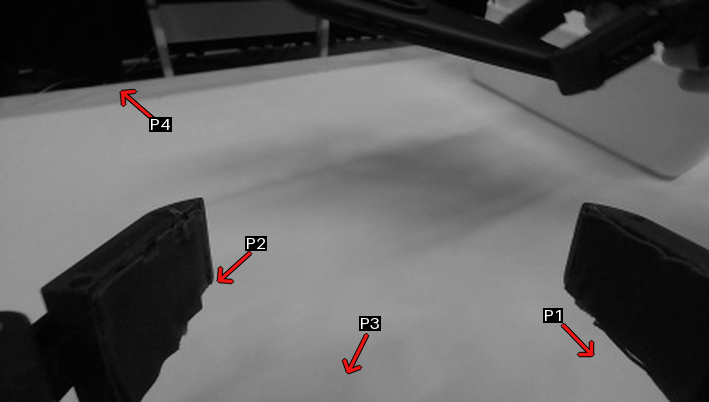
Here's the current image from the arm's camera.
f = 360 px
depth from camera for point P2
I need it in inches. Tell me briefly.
The distance between the lens and point P2 is 8.4in.

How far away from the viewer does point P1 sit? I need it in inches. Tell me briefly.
Looking through the camera, point P1 is about 7.9in away.

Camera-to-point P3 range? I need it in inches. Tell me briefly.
Measured from the camera, point P3 is 7.1in away.

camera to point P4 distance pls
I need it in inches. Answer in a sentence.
As far as I can tell, point P4 is 16.2in from the camera.

